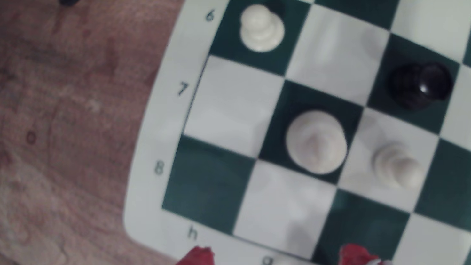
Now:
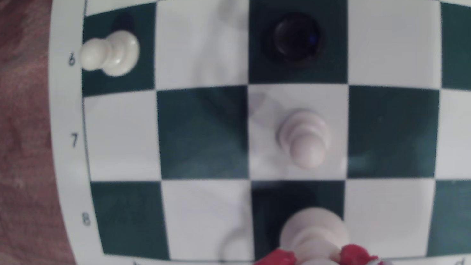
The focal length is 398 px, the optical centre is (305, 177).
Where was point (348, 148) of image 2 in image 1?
[422, 187]
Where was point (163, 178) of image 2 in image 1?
[259, 157]
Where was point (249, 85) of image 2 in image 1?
[366, 108]
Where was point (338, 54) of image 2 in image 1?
[440, 111]
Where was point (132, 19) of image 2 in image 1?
[284, 8]
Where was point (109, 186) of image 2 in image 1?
[200, 146]
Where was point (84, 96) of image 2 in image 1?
[211, 53]
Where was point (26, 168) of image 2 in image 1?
[109, 95]
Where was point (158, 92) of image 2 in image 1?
[286, 81]
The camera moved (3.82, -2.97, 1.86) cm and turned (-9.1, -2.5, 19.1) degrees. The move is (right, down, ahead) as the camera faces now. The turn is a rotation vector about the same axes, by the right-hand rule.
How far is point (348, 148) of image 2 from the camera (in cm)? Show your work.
In image 1: (422, 187)
Lens distortion: too large to triangulate
Estimated depth ≈ 14.9 cm
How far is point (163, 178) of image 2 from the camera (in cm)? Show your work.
In image 1: (259, 157)
Lens distortion: too large to triangulate
Estimated depth ≈ 15.1 cm
